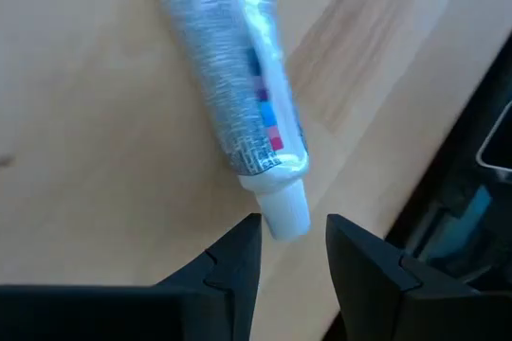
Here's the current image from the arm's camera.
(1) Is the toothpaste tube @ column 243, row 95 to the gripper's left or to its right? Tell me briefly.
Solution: The toothpaste tube @ column 243, row 95 is positioned to the gripper's left.
